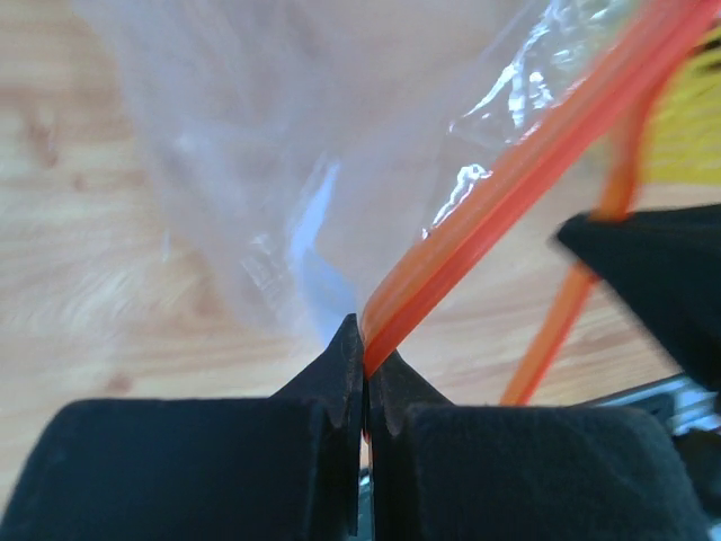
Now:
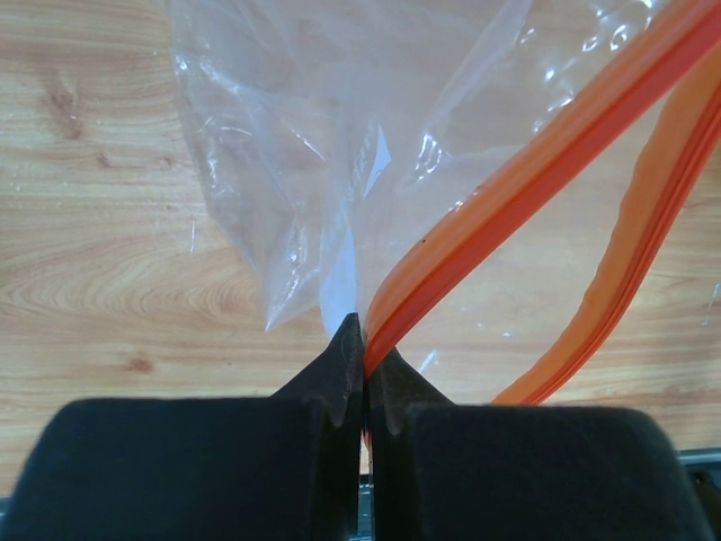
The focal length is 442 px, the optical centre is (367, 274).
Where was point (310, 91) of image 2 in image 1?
[257, 113]
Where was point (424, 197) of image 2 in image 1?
[359, 192]
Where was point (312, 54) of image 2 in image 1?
[255, 85]
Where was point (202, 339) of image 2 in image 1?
[179, 348]
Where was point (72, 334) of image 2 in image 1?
[46, 360]
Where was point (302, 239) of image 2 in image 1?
[264, 237]
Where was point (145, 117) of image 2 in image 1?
[117, 144]
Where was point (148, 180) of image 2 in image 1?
[121, 199]
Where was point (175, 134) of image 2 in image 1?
[144, 156]
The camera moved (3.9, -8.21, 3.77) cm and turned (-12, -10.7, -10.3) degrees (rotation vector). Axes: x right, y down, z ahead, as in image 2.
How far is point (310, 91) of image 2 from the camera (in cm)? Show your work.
Match in image 1: (257, 113)
Lens distortion: small
With the camera's turn undone = (257, 113) rotated by (12, 10.7, 10.3) degrees = (376, -8)
Shift in y = -8 - 91 = -99 px
Pixels from centre = -8 - 274 = -282 px
Depth = (focal length · move down - pixels from centre · move ahead) / shift = (442 · (-8.21) - (-282) · 3.77) / (-99) = (-3628.82 - (-1063.14)) / (-99) = -2565.68 / (-99) = 25.9 cm
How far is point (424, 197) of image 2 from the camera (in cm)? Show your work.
Match in image 1: (359, 192)
Lens distortion: small
With the camera's turn undone = (359, 192) rotated by (12, 10.7, 10.3) degrees = (469, 96)
Shift in y = 96 - 197 = -101 px
Pixels from centre = 96 - 274 = -178 px
Depth = (focal length · move down - pixels from centre · move ahead) / shift = (442 · (-8.21) - (-178) · 3.77) / (-101) = (-3628.82 - (-671.06)) / (-101) = -2957.76 / (-101) = 29.3 cm
